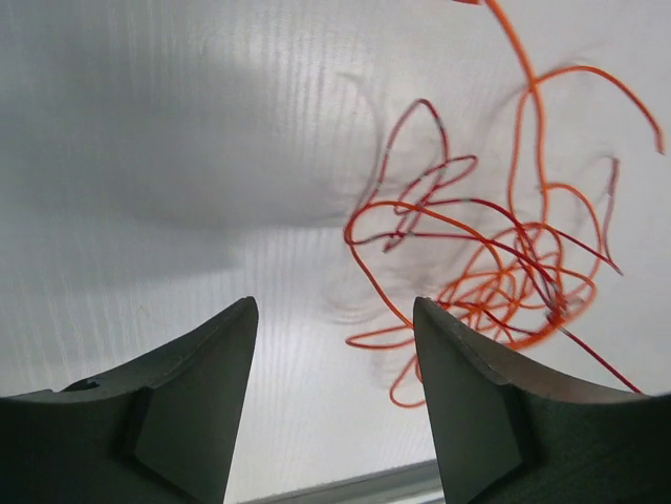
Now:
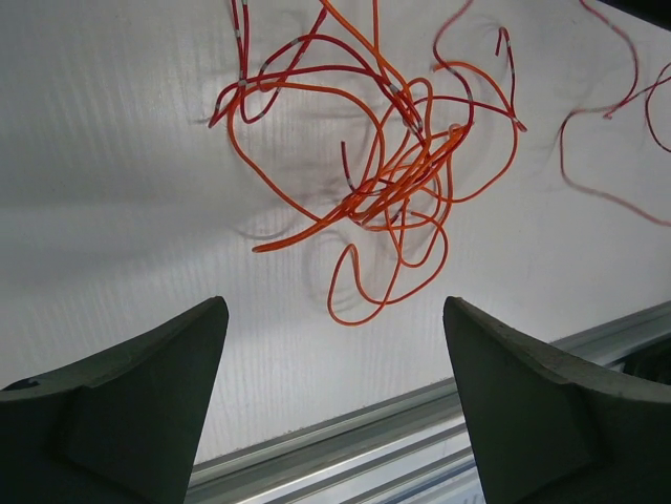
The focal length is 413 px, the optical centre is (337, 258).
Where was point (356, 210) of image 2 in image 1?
hidden
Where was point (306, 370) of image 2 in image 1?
[353, 437]
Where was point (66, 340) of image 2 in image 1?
hidden
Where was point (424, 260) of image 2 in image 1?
hidden
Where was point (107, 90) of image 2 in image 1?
[245, 196]
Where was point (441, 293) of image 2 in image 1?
hidden
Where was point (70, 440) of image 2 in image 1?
on the gripper
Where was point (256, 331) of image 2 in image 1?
[319, 403]
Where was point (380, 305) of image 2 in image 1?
hidden
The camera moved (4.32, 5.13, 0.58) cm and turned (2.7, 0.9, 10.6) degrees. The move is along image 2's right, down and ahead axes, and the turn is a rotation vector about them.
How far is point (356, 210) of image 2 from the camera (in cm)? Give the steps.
Same point in image 1: hidden, so can't triangulate
Depth ≈ 20.7 cm
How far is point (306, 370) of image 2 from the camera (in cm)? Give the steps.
Same point in image 1: (353, 437)
Lens distortion: small
With the camera's turn undone = (353, 437) rotated by (-2.7, -0.9, -10.6) degrees = (382, 455)
Disparity in y = 455 - 370 = 85 px
Pixels from centre = 455 - 258 = 197 px
Depth = (focal length · move down - pixels from centre · move ahead) / disparity = (413 · 5.13 - 197 · 0.58) / 85 = (2118.69 - 114.26) / 85 = 2004.43 / 85 = 23.6 cm
